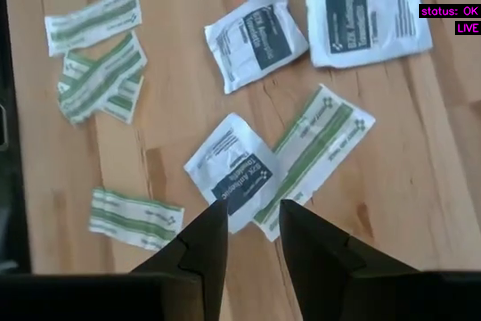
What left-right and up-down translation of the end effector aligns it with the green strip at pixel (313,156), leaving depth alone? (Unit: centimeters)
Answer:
3.5cm right / 0.3cm up
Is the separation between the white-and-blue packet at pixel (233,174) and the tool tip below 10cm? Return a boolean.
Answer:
true
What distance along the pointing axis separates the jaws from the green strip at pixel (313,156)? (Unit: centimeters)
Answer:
5.1cm
